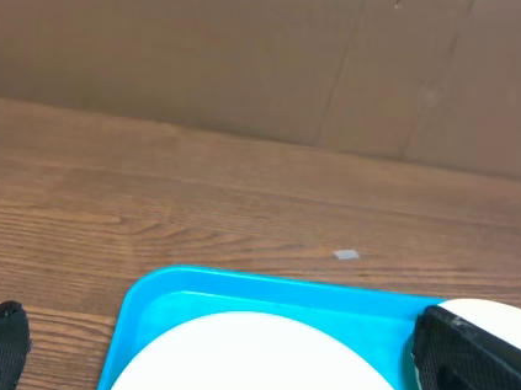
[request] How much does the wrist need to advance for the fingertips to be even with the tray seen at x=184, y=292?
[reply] 17.8 cm
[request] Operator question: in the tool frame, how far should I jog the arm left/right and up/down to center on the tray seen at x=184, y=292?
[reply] left by 3.1 cm; down by 14.8 cm
